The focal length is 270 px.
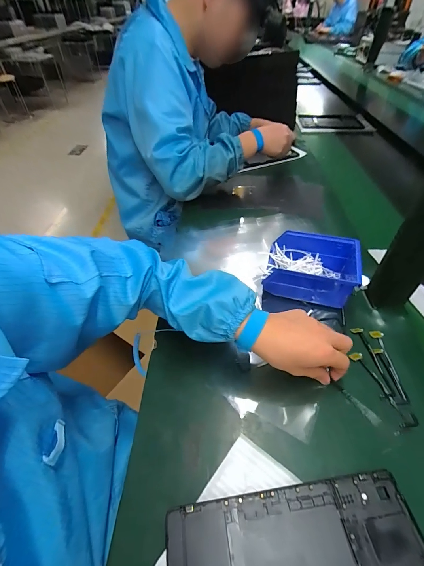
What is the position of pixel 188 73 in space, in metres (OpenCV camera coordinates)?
(-0.059, -0.525, 0.683)

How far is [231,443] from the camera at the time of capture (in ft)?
1.040

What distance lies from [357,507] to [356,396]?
114 mm

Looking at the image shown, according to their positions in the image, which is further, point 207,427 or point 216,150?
point 216,150

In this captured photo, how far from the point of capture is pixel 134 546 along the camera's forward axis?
260 millimetres

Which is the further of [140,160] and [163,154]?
[140,160]

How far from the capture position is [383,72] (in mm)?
1589

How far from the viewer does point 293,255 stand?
0.495 meters

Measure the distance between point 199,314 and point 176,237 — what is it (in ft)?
1.600

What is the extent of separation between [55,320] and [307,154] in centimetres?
86.7

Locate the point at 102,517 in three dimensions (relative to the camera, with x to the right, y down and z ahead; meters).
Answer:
(-0.141, 0.302, 0.351)

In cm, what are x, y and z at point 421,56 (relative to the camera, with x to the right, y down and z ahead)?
(101.2, -109.6, 131.7)

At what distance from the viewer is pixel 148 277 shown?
36.3 cm

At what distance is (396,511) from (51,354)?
375mm

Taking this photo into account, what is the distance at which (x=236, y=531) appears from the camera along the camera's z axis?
263mm

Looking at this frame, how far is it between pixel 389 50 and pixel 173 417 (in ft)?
7.079

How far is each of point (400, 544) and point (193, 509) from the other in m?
0.194

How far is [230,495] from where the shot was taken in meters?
0.280

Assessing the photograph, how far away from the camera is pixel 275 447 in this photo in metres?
0.313

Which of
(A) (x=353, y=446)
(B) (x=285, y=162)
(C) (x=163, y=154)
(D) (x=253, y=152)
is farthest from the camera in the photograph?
(B) (x=285, y=162)

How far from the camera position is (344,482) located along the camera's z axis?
285 millimetres

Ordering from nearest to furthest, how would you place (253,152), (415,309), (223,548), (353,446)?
(223,548), (353,446), (415,309), (253,152)

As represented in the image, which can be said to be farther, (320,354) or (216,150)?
(216,150)
